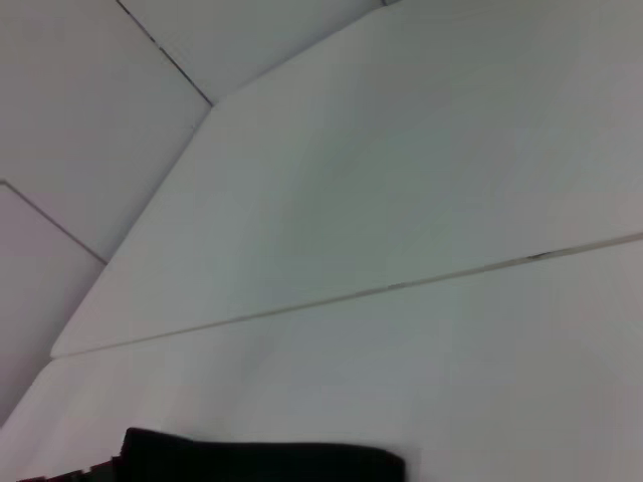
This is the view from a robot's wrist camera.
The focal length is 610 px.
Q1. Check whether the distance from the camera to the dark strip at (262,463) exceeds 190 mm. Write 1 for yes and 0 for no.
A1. 1

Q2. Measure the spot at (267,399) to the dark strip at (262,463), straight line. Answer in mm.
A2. 59 mm.

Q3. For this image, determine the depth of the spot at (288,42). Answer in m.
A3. 1.035 m.

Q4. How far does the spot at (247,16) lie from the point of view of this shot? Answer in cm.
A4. 101.8 cm.

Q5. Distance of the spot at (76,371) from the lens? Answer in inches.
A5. 29.8 in.

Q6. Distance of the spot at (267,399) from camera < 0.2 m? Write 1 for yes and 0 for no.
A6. 0

